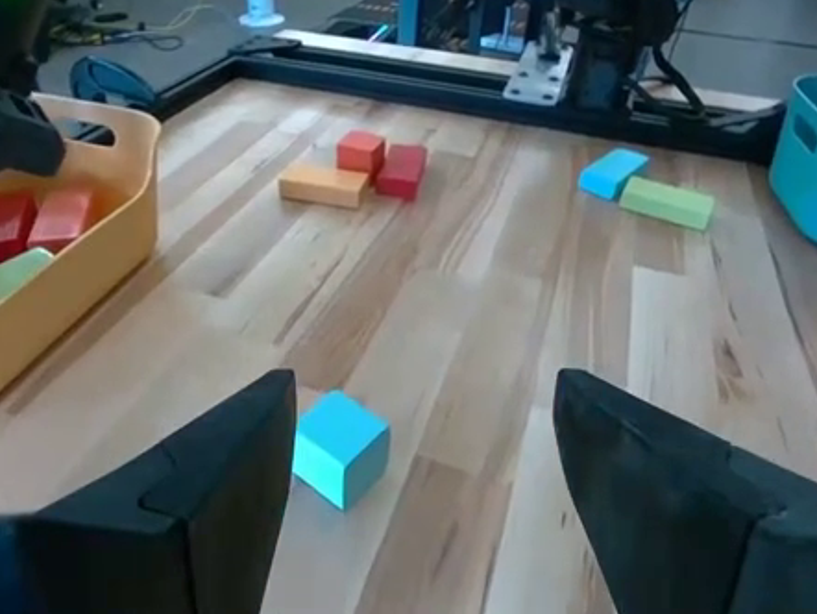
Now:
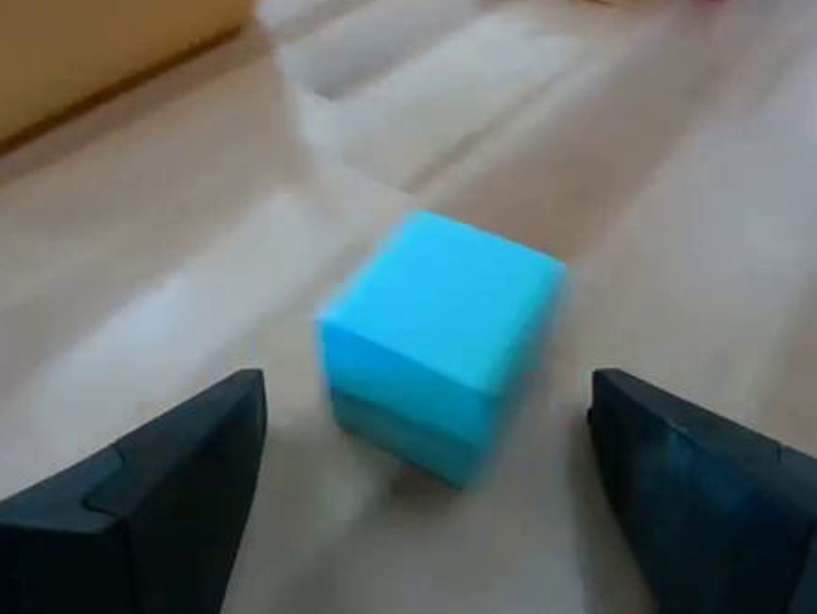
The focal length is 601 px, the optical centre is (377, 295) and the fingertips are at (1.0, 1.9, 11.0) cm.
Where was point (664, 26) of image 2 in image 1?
[388, 221]
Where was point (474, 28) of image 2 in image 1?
[286, 235]
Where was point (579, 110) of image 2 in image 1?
[350, 281]
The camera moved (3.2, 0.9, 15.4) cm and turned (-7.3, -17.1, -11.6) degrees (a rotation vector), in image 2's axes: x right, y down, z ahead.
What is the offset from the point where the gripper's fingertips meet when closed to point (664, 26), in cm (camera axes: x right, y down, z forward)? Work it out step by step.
In image 1: (388, 221)
Lens distortion: small
With the camera's turn undone = (388, 221) rotated by (7.3, 17.1, 11.6) degrees = (600, 158)
Shift in y = 158 - 26 = 132 px
Pixels from centre = 158 - 295 = -137 px
Depth = (focal length · move down - pixels from centre · move ahead) / shift = (601 · 0.9 - (-137) · 15.4) / 132 = (540.9 - (-2109.8)) / 132 = 2650.7 / 132 = 20.1 cm
Right of the camera = (x - centre x) · depth / focal length = (664 - 377) · 20.1 / 601 = 9.6 cm
Down from the camera = (y - centre y) · depth / focal length = (26 - 295) · 20.1 / 601 = -9.0 cm
Offset = (right, down, depth) - fingertips = (9.6, -9.0, 20.1) - (1.0, 1.9, 11.0) = (8.6, -10.9, 9.1) cm
If I closed now, would that point be between the fingertips? no
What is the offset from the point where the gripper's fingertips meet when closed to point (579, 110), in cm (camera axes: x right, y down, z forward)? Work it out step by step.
In image 1: (350, 281)
Lens distortion: small
With the camera's turn undone = (350, 281) rotated by (7.3, 17.1, 11.6) degrees = (544, 215)
Shift in y = 215 - 110 = 105 px
Pixels from centre = 215 - 295 = -80 px
Depth = (focal length · move down - pixels from centre · move ahead) / shift = (601 · 0.9 - (-80) · 15.4) / 105 = (540.9 - (-1232)) / 105 = 1772.9 / 105 = 16.9 cm
Right of the camera = (x - centre x) · depth / focal length = (579 - 377) · 16.9 / 601 = 5.7 cm
Down from the camera = (y - centre y) · depth / focal length = (110 - 295) · 16.9 / 601 = -5.2 cm
Offset = (right, down, depth) - fingertips = (5.7, -5.2, 16.9) - (1.0, 1.9, 11.0) = (4.7, -7.1, 5.9) cm
If I closed now, would that point be between the fingertips? no
